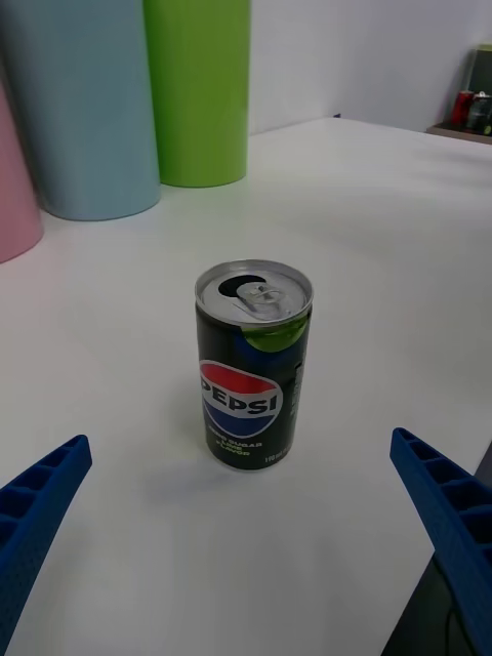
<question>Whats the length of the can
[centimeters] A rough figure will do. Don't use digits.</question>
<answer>Eleven centimetres</answer>
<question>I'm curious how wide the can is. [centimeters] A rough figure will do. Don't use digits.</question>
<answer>Five centimetres</answer>
